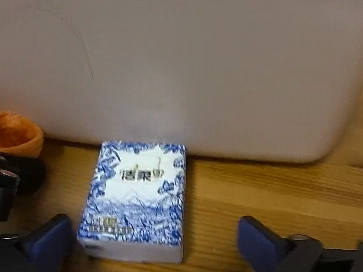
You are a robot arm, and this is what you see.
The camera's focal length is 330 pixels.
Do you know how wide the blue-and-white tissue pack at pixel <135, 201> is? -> In reality, the blue-and-white tissue pack at pixel <135, 201> is 4.7 cm wide.
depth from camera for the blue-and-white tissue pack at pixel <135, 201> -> The blue-and-white tissue pack at pixel <135, 201> lies at roughly 15.2 cm from the camera.
